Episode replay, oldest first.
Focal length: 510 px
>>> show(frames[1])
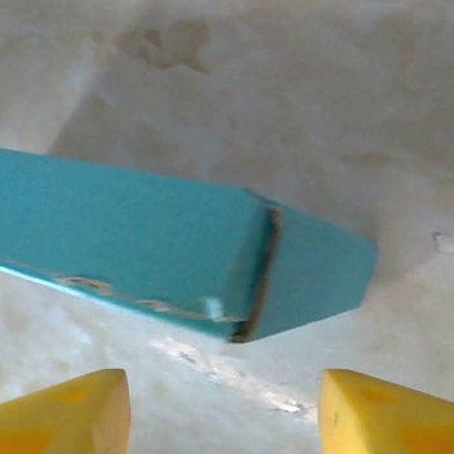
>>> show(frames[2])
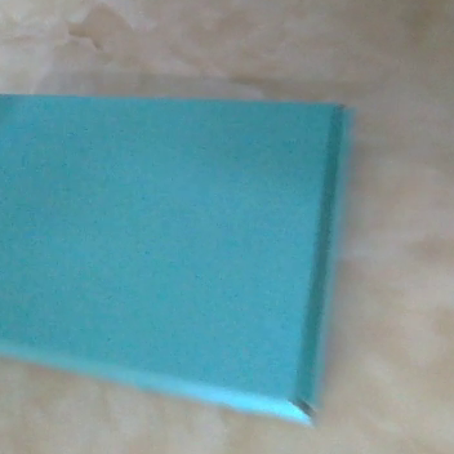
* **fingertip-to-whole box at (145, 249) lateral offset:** 1.4 inches left.
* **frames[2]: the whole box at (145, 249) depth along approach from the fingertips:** 5.1 inches.
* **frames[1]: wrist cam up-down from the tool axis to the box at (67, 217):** 0.9 inches up.
